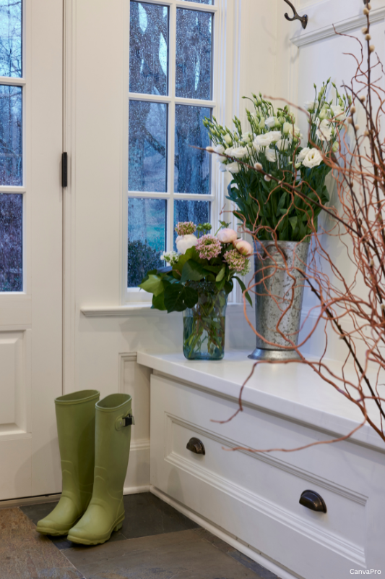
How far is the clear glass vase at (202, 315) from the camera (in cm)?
207.2
